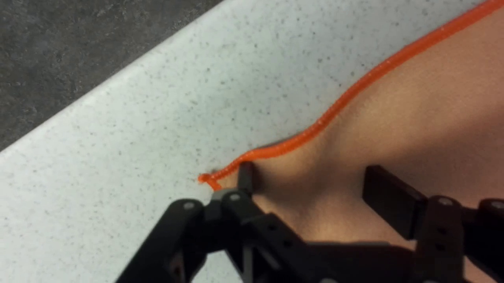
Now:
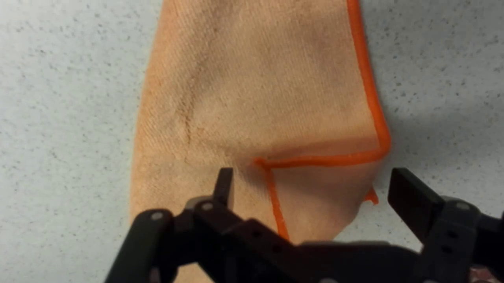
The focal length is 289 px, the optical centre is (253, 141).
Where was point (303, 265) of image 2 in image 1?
on the gripper
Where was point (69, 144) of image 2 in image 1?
hidden
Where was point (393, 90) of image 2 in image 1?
out of view
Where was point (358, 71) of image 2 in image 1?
out of view
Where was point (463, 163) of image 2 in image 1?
out of view
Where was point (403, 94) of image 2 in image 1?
out of view
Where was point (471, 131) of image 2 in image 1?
out of view
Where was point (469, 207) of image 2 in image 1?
on the gripper
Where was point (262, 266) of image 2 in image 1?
on the gripper
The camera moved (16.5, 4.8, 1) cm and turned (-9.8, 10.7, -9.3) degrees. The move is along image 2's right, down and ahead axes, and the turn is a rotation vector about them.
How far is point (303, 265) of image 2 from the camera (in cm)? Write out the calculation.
Match in image 1: it moves with the camera, so can't triangulate
Depth by eye: about 7.6 cm
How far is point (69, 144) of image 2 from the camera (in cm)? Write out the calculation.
Match in image 1: hidden, so can't triangulate
Depth by eye: about 19.2 cm
